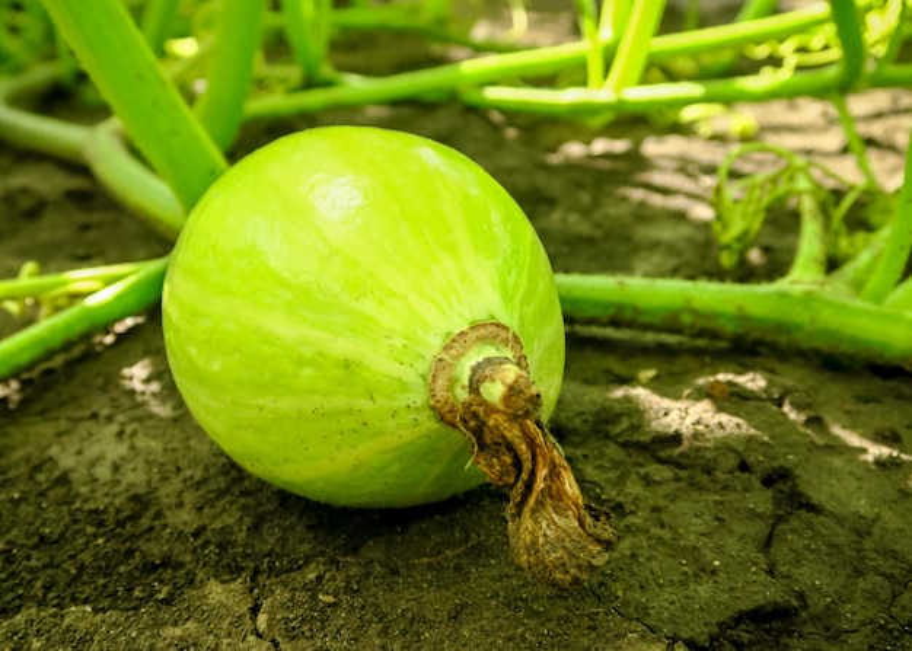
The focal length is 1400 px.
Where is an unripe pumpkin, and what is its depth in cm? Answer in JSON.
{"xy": [380, 337], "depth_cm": 32.2}
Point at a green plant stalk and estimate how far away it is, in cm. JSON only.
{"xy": [653, 95], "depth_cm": 56.3}
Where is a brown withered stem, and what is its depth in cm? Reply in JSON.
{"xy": [520, 459], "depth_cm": 30.5}
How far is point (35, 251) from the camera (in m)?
0.564
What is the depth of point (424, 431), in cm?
32.3
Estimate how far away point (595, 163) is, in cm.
62.9
